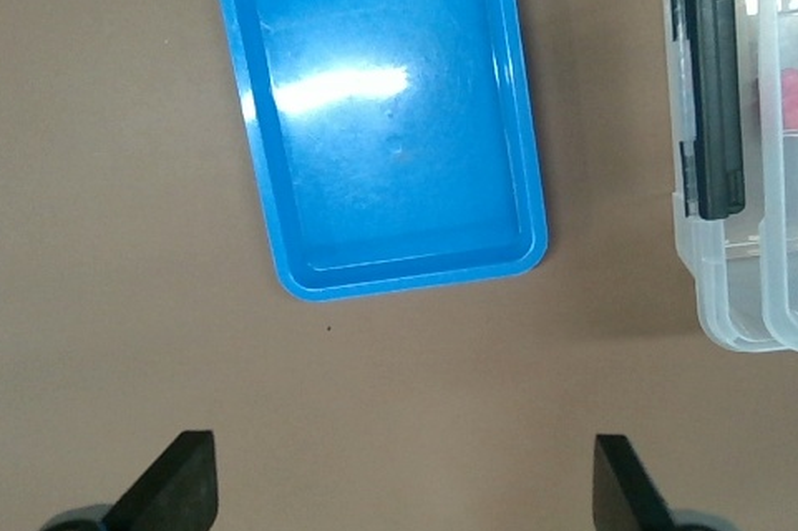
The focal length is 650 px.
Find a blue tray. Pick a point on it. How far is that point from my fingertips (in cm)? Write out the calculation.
Where the fingertips would meet: pixel (404, 472), depth ≈ 16.4 cm
Blue tray: pixel (375, 35), depth ≈ 60.3 cm
Forward = object depth - fingertip depth = 60.3 - 16.4 = 43.9 cm
Right of the fingertips ≈ -5.5 cm
Down from the fingertips ≈ -24.4 cm
Total distance = sqrt(forward^2 + right^2 + down^2) = sqrt(43.9^2 + (-5.5)^2 + (-24.4)^2) = 50.5 cm
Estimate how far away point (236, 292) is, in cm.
66.3
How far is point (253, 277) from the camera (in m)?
0.66
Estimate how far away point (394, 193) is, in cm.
63.1
